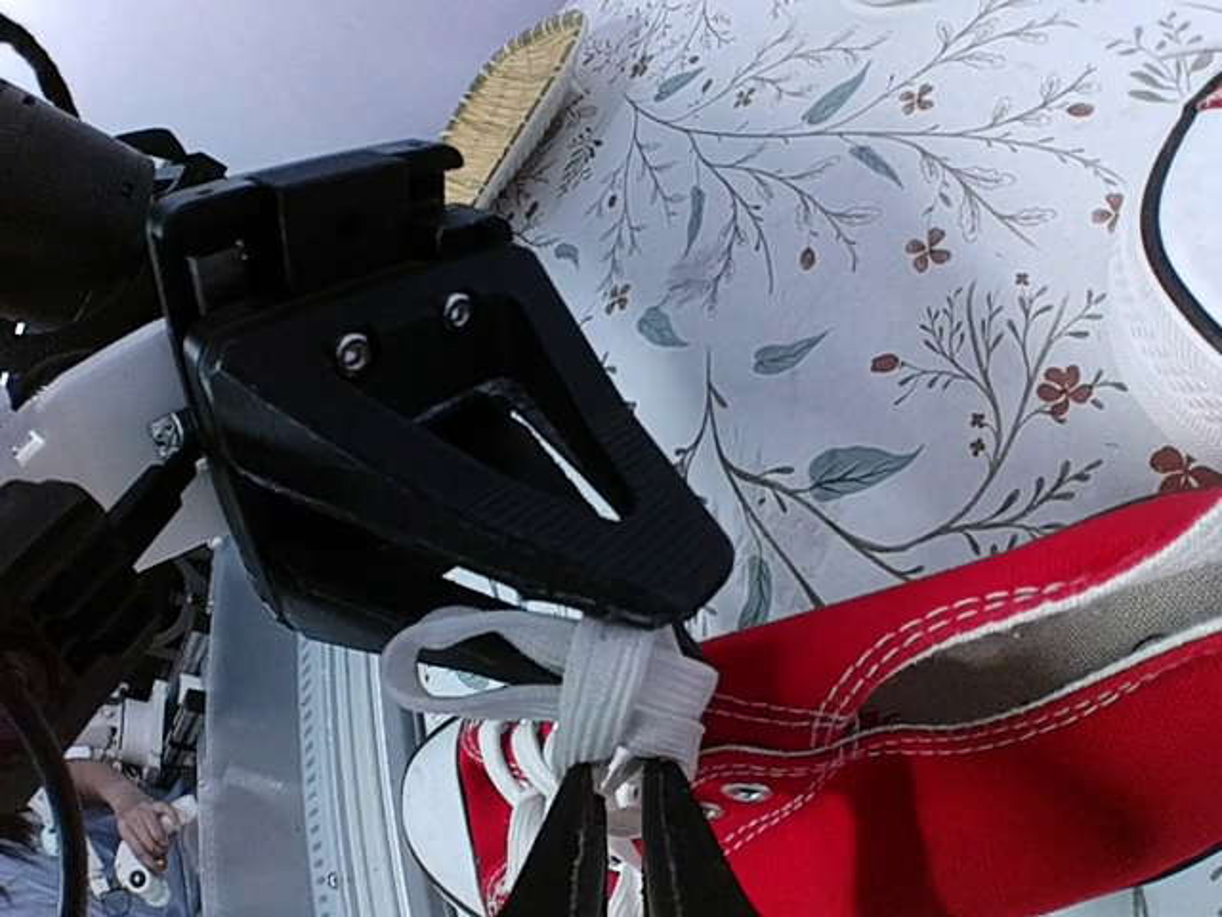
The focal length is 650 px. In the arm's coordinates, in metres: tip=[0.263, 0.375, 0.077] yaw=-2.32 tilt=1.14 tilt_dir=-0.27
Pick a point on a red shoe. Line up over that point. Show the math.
Red shoe: pixel (982, 740)
Where the gripper would land: (718, 782)
Error right in the image ≈ 0.047 m
Error up in the image ≈ 0.001 m
Image right, in the arm's axes = (cos(yaw), sin(yaw)) = (cos(-2.32), sin(-2.32)) = (-0.681, -0.732)
Image up, in the arm's axes = (-sin(yaw), cos(yaw)) = (0.732, -0.681)
Move = error right × image right + error up × image up = 0.047 × (-0.681, -0.732) + 0.001 × (0.732, -0.681) = (-0.031, -0.035) m
Goal = tip + move = (0.263, 0.375) + (-0.031, -0.035) = (0.232, 0.340) m
Distance to move = √((-0.031)² + (-0.035)²) = 0.047 m
Lined up to begin with (within 0.02 m)? 0.047 ≥ 0.02, so no
